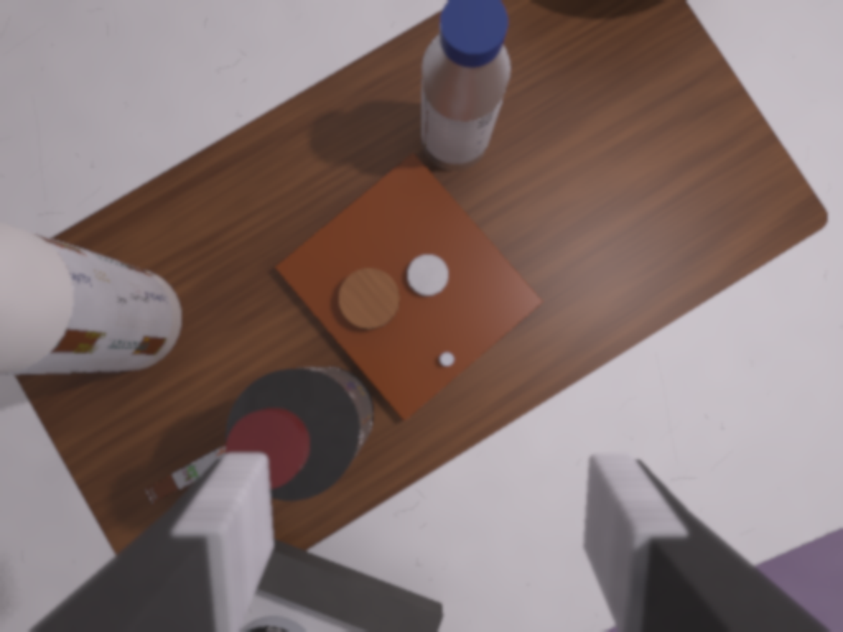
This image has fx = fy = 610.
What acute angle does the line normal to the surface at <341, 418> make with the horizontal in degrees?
29 deg
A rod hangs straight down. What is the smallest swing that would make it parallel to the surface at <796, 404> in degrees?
90 deg
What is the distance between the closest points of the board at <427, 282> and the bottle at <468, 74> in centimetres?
0.8 cm
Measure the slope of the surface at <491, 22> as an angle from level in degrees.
0 deg
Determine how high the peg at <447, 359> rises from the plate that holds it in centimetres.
0.8 cm
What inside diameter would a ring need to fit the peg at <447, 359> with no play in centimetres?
0.8 cm
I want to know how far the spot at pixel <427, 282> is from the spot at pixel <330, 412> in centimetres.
13.6 cm
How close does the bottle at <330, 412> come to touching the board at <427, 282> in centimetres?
0.5 cm
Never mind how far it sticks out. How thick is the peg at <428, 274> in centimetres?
2.5 cm
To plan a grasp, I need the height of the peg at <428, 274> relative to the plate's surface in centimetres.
0.8 cm
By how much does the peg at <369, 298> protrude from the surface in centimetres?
1.2 cm
